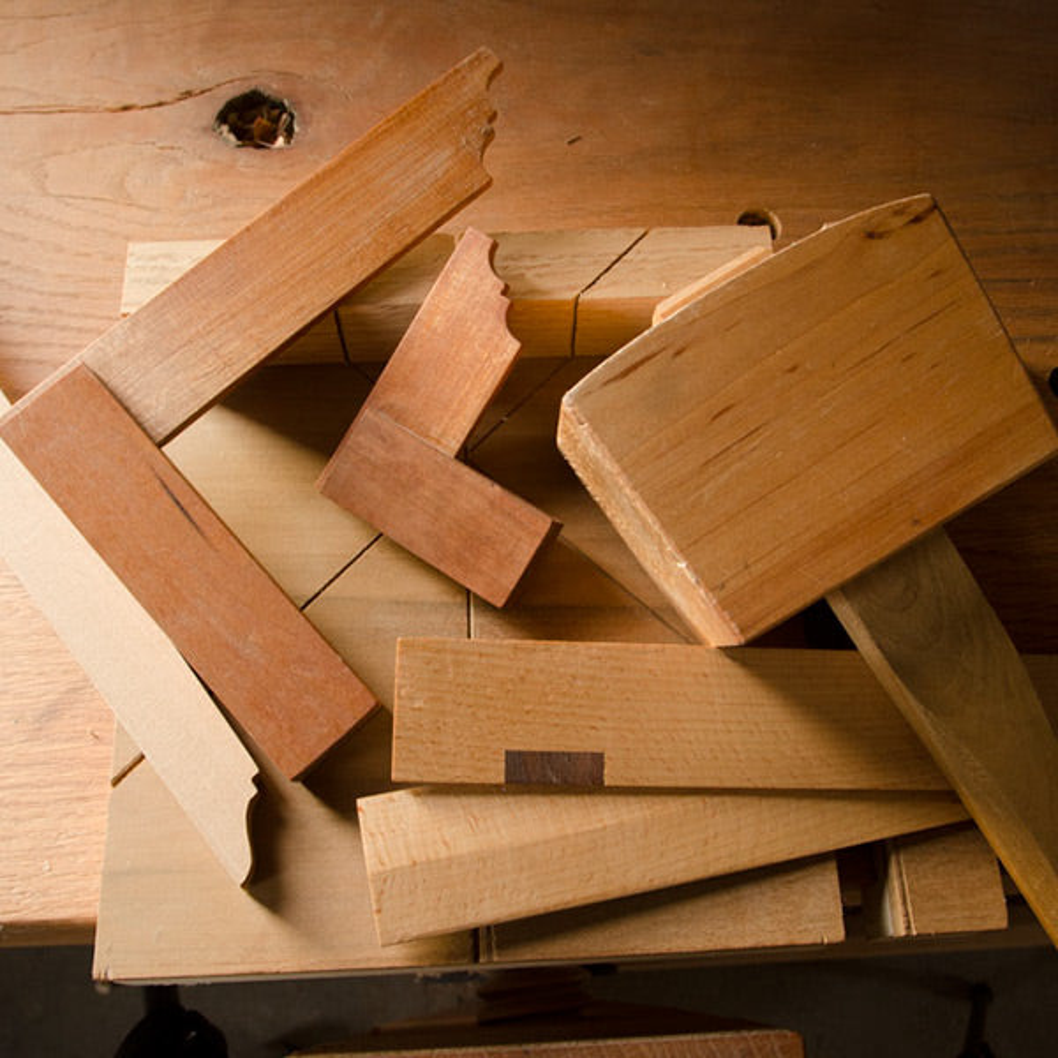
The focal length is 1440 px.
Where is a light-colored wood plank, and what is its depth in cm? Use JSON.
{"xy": [591, 845], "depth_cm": 55.4}
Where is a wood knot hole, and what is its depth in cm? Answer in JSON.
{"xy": [256, 120], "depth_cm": 68.0}
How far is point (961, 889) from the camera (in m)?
0.563
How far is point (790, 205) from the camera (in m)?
0.671
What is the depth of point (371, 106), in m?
0.677
